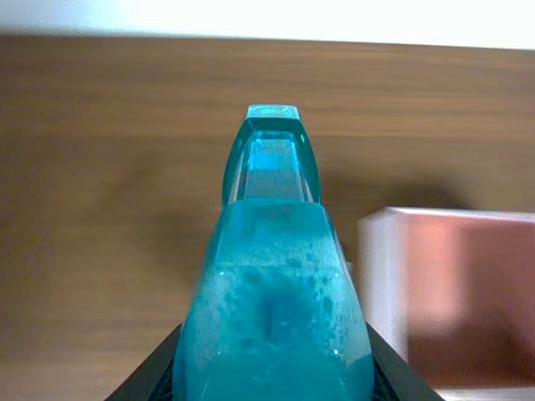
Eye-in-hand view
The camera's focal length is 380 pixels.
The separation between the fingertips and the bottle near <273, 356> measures 1.2 inches.
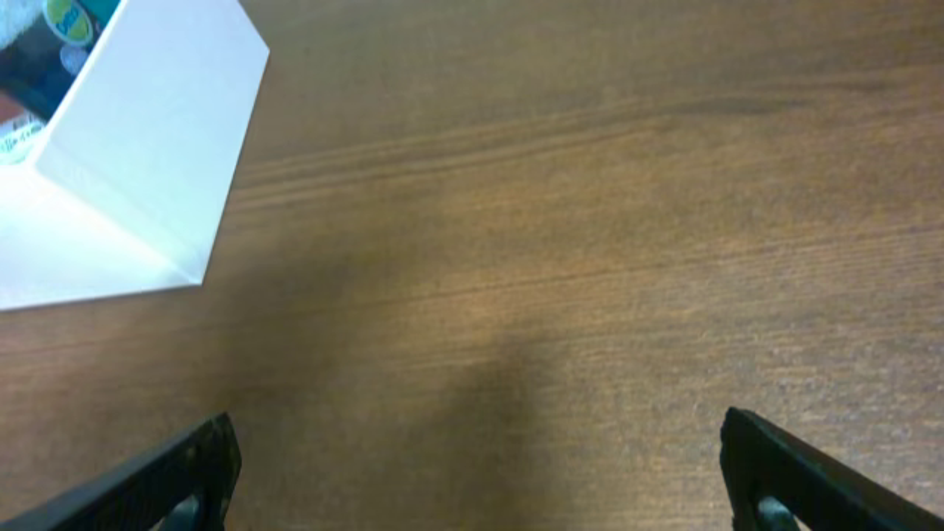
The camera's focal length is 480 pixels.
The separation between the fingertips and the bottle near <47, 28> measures 11.0 inches.
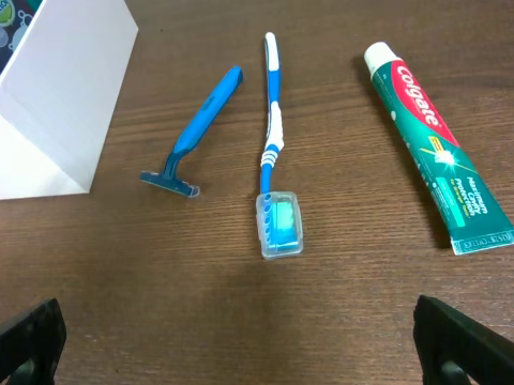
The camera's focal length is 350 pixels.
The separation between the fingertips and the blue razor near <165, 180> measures 5.8 inches.
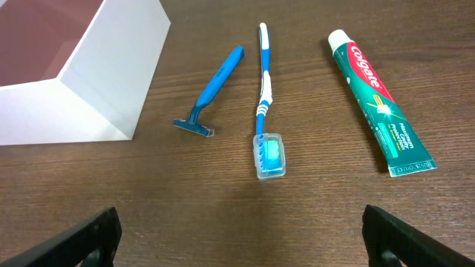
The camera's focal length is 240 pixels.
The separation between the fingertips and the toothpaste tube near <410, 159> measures 5.7 inches.
